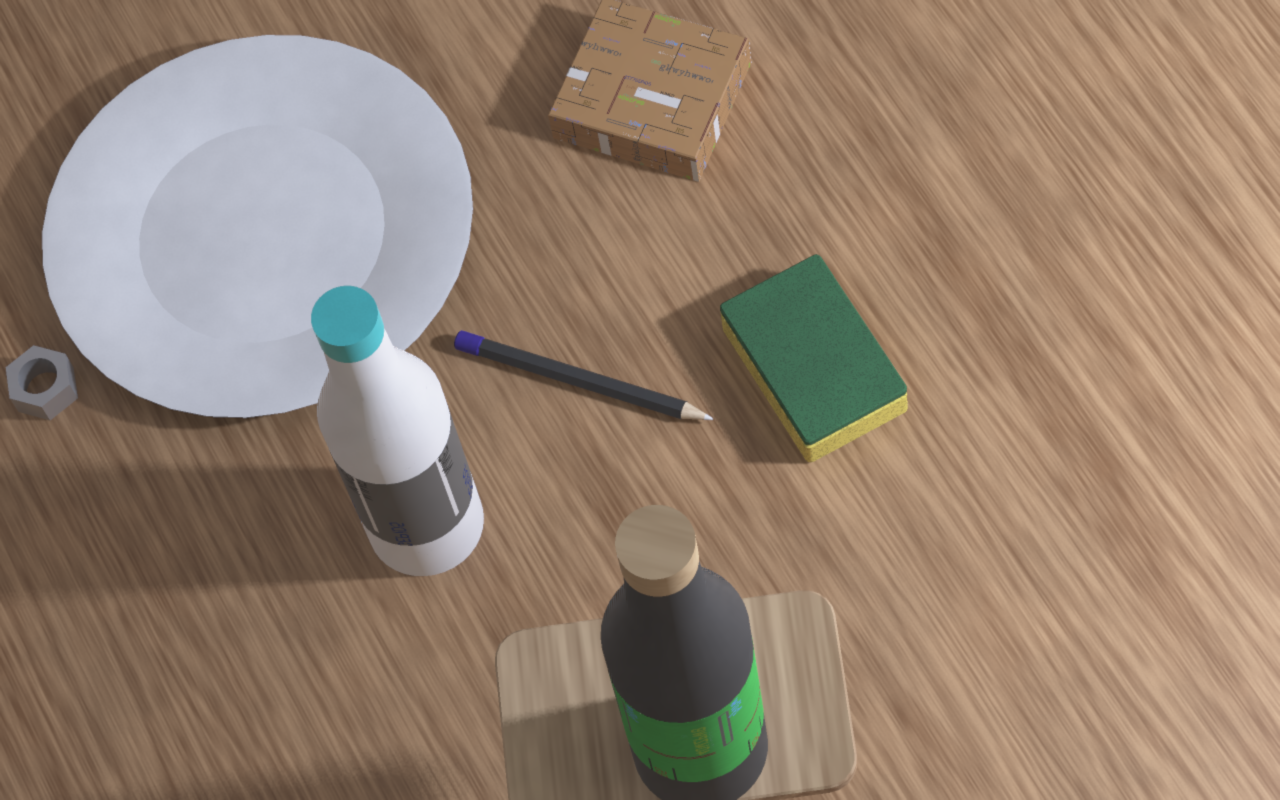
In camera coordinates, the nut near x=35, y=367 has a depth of 1.56 m.
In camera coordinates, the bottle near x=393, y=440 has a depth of 1.37 m.
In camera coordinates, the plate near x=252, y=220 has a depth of 1.59 m.
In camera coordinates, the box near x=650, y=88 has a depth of 1.58 m.
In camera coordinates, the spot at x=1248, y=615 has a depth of 1.45 m.
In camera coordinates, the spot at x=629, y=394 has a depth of 1.52 m.
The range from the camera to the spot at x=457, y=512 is 1.46 m.
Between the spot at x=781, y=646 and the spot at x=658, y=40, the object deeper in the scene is the spot at x=658, y=40.
